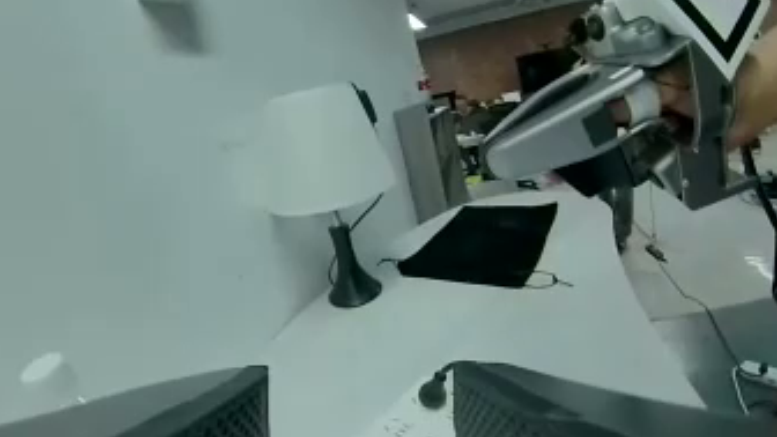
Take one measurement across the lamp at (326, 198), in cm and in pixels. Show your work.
True size ≈ 18.7 cm
Opposite edges: (270, 212), (394, 183)
Size in pixels = sqrt((394 - 270)^2 + (212 - 183)^2) = 127 px
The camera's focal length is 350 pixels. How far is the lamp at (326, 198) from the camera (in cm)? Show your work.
Distance = focal length * true size / size in pixels = 350 * 18.7 / 127 = 51.5 cm
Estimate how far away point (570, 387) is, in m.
0.069
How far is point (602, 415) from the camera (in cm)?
5.4
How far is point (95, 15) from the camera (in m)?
0.312
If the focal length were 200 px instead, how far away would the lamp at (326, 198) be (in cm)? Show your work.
Distance = focal length * true size / size in pixels = 200 * 18.7 / 127 = 29.4 cm
